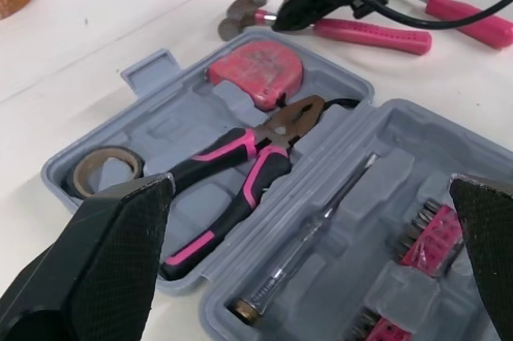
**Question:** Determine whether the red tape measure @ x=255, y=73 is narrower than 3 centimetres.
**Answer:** no

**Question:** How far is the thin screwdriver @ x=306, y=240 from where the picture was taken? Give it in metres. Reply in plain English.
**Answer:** From the viewpoint of this photo, the thin screwdriver @ x=306, y=240 is 0.222 metres away.

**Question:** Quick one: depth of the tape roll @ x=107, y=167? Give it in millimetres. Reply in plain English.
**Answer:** The distance from the camera to the tape roll @ x=107, y=167 is 248 millimetres.

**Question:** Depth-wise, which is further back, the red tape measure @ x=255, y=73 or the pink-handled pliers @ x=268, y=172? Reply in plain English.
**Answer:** Between the red tape measure @ x=255, y=73 and the pink-handled pliers @ x=268, y=172, the one lying at greater depth is the red tape measure.

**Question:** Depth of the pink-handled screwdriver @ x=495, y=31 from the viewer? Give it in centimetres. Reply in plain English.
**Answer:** The distance between the lens and the pink-handled screwdriver @ x=495, y=31 is 35.6 centimetres.

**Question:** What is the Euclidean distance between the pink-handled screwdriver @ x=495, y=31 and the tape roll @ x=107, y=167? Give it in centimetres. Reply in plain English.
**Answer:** The distance of the pink-handled screwdriver @ x=495, y=31 from the tape roll @ x=107, y=167 is about 33.4 centimetres.

